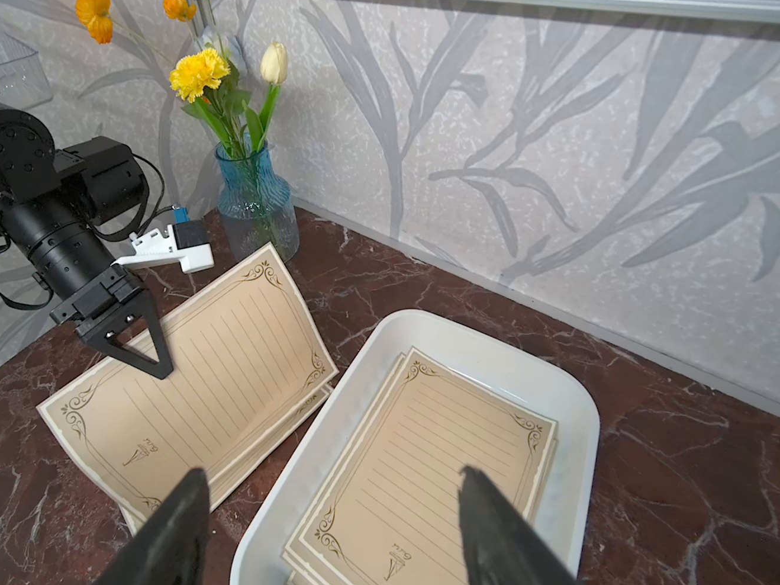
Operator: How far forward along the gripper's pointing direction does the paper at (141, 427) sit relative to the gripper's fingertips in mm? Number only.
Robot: 221
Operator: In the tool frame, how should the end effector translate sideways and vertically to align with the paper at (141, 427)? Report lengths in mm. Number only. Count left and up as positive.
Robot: +192, -232
